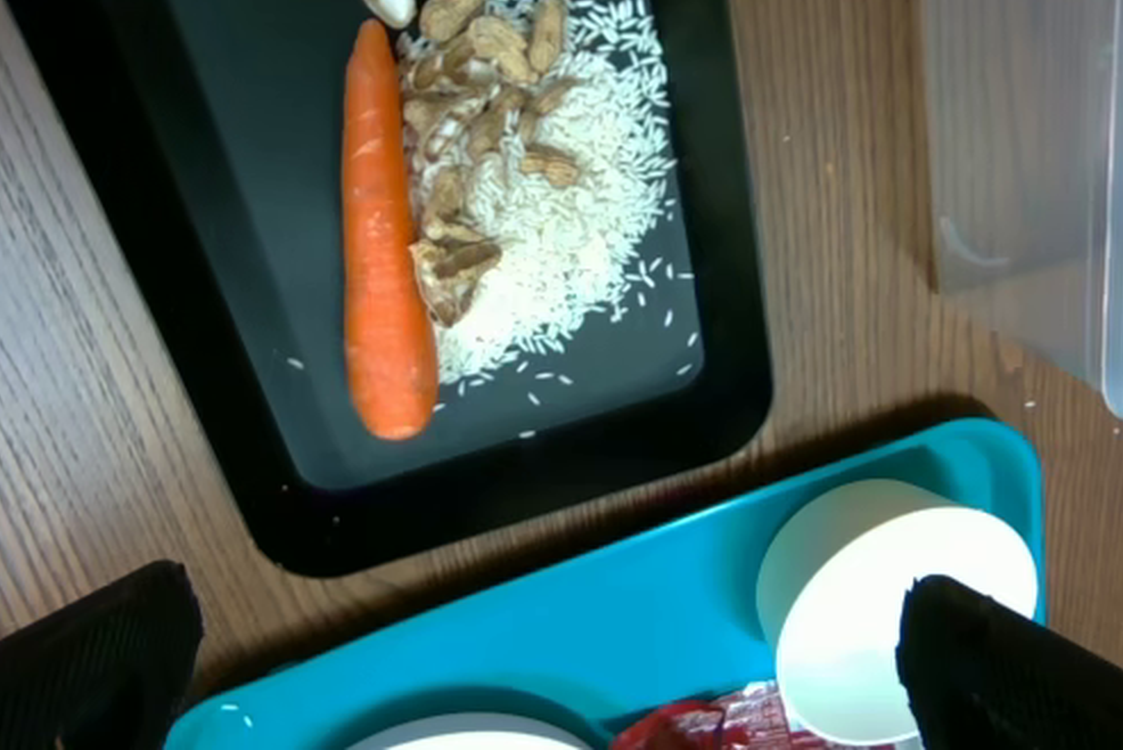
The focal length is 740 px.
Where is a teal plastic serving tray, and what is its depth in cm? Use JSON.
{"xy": [618, 634], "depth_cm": 34.1}
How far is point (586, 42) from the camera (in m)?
0.248
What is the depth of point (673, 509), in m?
0.326
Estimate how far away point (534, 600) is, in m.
0.325
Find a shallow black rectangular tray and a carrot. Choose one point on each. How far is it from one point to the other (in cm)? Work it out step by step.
Shallow black rectangular tray: at (187, 23), depth ≈ 22.5 cm
Carrot: at (390, 329), depth ≈ 24.3 cm
Difference in the image plane ≈ 11.1 cm
Depth difference = 24.3 − 22.5 = 1.8 cm
Straight-line distance = √(difference in the image plane² + depth difference²) = √(11.1² + 1.8²) = 11.2 cm
